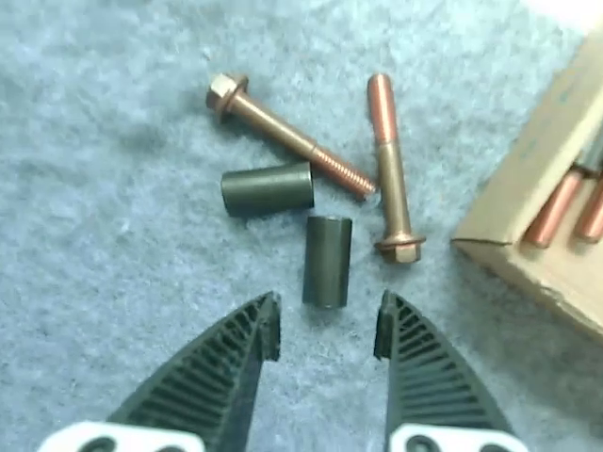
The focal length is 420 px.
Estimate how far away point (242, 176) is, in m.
0.16
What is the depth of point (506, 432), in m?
0.08
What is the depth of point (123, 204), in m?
0.18
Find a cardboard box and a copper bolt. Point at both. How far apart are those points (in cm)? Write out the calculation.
Cardboard box: at (562, 275), depth ~ 17.4 cm
Copper bolt: at (541, 233), depth ~ 16.4 cm
Difference across the image ~ 2.2 cm
Depth difference = 17.4 - 16.4 = 1.0 cm
Distance = sqrt(difference across the image**2 + depth difference**2) = sqrt(2.2**2 + 1.0**2) = 2.4 cm
